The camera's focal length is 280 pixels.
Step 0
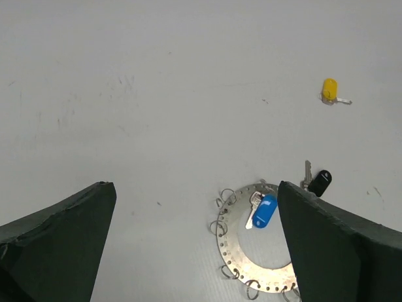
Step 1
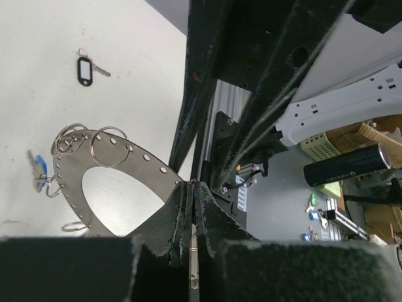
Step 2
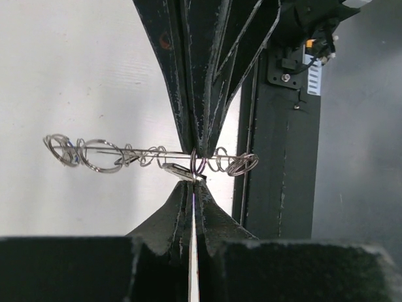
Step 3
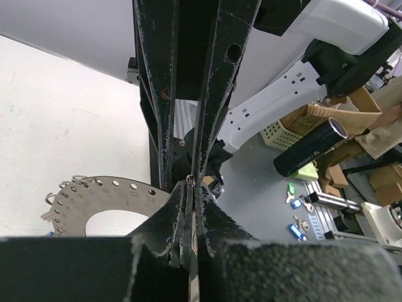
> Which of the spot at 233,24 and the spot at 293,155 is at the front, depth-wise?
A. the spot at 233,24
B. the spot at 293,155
A
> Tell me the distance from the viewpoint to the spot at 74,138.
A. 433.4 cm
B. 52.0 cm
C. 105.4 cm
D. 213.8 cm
B
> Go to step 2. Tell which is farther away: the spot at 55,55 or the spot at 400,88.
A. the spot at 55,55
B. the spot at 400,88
B
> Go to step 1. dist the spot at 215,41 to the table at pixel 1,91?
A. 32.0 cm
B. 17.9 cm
A
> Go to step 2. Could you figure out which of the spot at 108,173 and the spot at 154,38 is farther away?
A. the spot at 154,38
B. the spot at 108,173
B
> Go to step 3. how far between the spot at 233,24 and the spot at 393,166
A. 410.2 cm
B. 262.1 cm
A
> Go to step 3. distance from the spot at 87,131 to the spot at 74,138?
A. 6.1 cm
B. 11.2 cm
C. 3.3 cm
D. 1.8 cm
C
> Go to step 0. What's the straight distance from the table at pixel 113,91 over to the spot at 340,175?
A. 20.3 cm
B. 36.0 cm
B
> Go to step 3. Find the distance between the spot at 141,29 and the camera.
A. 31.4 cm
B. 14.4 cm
B
